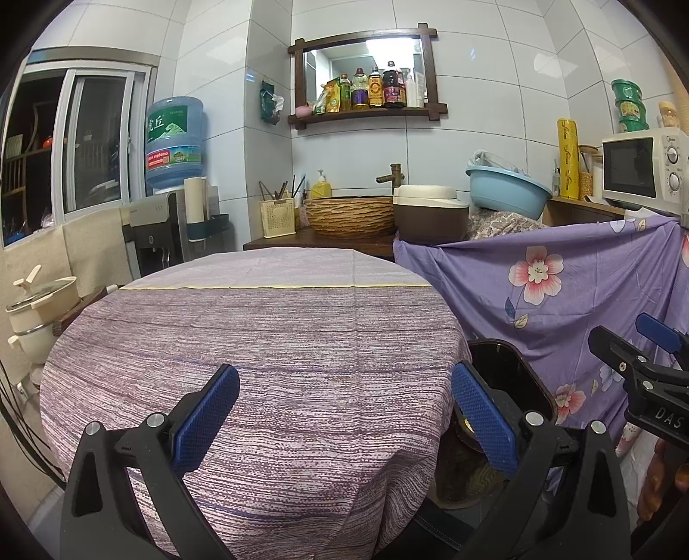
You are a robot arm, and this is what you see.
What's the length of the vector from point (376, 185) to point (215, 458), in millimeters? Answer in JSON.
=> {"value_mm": 1237}
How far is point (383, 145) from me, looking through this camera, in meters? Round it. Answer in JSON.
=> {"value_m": 1.11}
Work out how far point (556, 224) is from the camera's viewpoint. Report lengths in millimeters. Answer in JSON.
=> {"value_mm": 923}
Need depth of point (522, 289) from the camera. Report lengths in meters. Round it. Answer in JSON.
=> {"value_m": 0.60}
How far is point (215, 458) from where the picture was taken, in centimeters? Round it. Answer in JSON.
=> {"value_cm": 16}
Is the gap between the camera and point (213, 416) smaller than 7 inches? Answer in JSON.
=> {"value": true}
